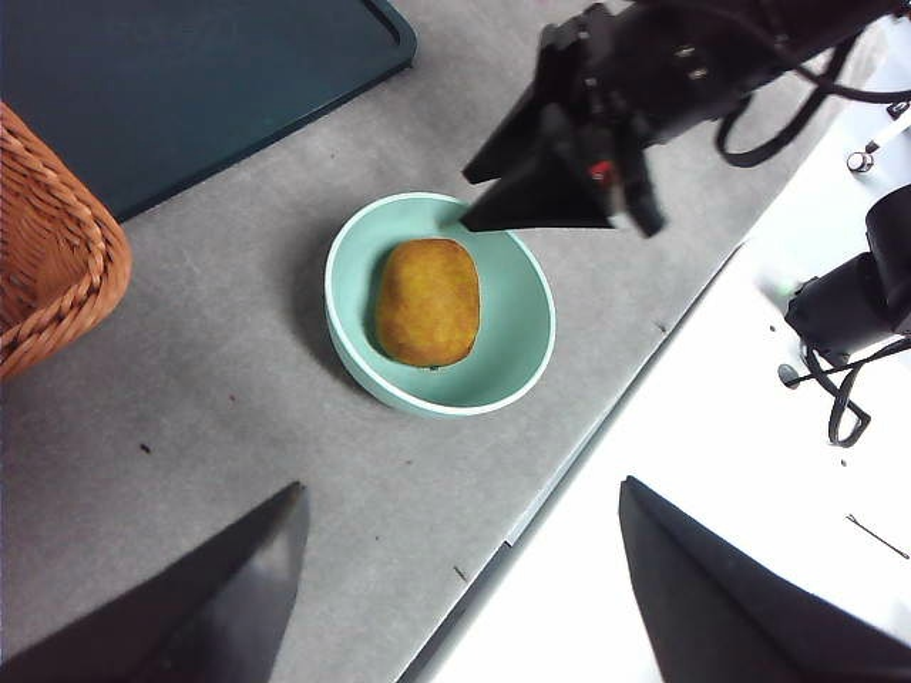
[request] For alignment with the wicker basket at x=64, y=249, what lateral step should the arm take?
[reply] left 16.1 centimetres
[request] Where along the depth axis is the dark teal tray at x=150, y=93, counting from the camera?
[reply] 35.3 centimetres
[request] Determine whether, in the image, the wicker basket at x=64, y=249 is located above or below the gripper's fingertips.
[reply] above
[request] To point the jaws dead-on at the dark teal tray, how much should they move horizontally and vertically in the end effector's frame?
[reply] left 17.3 centimetres, up 7.4 centimetres
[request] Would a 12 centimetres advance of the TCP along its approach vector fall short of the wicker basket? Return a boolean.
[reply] true
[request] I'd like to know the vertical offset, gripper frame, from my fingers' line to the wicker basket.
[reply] up 1.5 centimetres
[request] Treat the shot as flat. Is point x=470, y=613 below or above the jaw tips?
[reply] below
